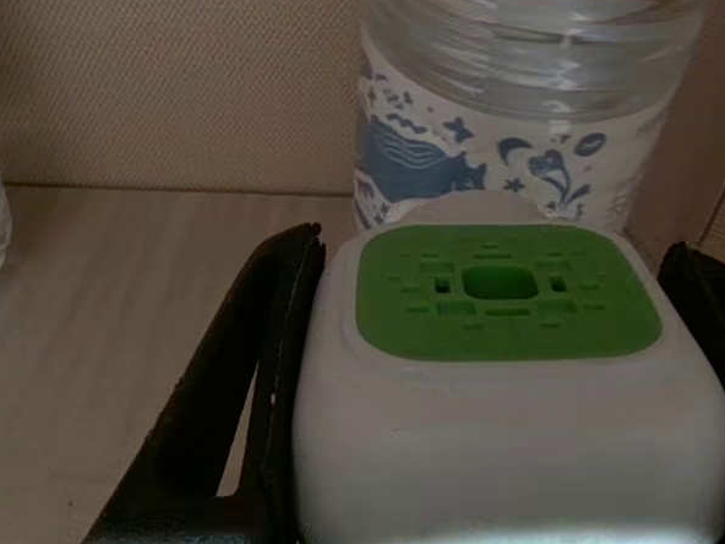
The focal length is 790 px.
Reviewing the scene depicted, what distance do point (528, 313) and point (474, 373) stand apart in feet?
0.040

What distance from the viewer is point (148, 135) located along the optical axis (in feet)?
0.714

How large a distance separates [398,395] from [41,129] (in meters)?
0.172

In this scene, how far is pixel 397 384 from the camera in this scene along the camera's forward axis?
8.2cm

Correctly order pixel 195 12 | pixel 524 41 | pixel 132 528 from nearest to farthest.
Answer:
pixel 132 528 < pixel 524 41 < pixel 195 12

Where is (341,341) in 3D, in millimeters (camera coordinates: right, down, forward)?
(-2, 8, 89)

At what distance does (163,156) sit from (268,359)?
14.0 cm

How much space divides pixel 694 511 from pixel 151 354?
155 millimetres

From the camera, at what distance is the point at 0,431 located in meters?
0.192

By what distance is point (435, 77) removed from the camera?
5.75 inches

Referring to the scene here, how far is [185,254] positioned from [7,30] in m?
0.070

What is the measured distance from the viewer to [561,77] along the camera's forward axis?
0.136m

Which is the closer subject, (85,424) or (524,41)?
(524,41)

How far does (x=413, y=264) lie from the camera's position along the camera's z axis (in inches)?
3.89

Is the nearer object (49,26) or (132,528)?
(132,528)

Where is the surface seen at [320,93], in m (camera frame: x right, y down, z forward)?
(-0.010, -0.045, 0.204)

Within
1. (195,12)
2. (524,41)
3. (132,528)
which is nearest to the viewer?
(132,528)

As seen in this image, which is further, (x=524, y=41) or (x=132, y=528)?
(x=524, y=41)

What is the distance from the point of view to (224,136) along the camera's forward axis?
216mm

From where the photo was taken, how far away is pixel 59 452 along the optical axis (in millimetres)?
189

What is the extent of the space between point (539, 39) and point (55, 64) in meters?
0.126

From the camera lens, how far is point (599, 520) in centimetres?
7.7

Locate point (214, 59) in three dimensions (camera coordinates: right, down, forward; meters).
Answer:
(-0.036, -0.052, 0.198)
